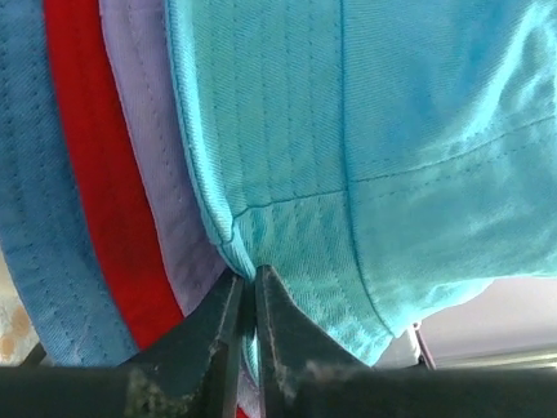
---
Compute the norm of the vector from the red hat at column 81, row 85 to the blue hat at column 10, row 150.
0.023m
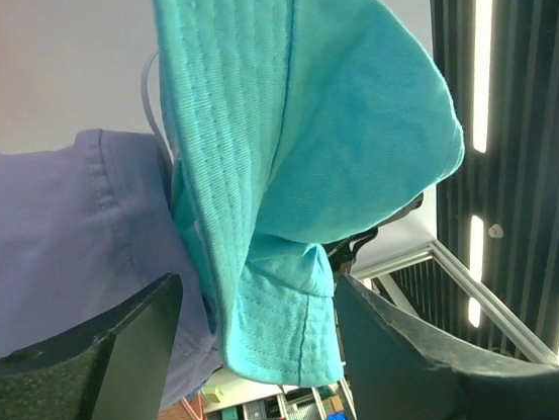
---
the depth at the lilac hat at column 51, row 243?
0.140m
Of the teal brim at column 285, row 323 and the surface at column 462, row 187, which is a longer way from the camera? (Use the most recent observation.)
the surface at column 462, row 187
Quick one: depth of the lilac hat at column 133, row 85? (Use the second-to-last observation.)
0.119m
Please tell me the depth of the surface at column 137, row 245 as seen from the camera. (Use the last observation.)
0.152m
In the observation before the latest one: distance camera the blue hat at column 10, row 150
0.115m
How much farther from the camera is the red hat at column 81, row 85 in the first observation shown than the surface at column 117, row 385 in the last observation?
0.034m
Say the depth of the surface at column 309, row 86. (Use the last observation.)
0.139m
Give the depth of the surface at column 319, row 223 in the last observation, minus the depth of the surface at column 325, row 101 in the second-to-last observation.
0.032m
